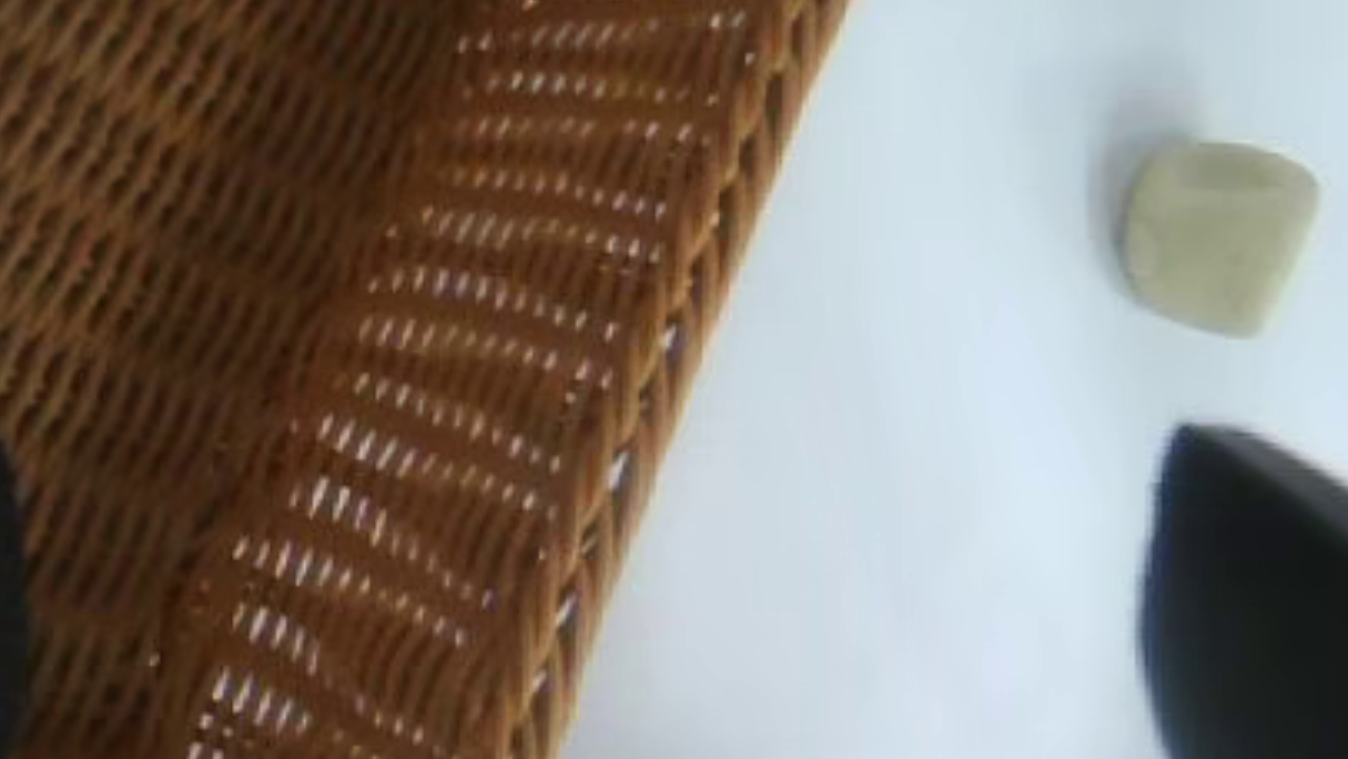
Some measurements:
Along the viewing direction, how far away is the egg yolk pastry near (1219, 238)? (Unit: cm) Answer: 51.2 cm
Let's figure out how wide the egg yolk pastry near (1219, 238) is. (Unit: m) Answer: 0.049 m
